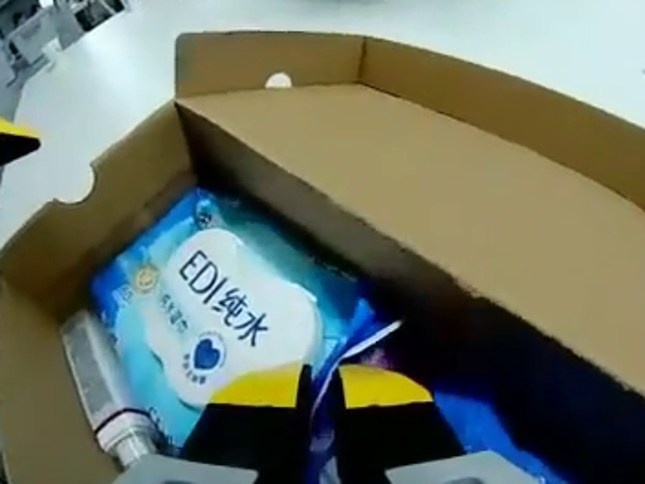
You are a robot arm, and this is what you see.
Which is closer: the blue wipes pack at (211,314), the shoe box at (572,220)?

the shoe box

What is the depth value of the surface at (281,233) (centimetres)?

17 cm

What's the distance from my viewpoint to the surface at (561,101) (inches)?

7 in

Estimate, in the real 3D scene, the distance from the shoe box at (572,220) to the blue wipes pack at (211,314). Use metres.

0.15 m

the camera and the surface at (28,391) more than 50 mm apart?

yes

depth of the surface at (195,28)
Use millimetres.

586 mm

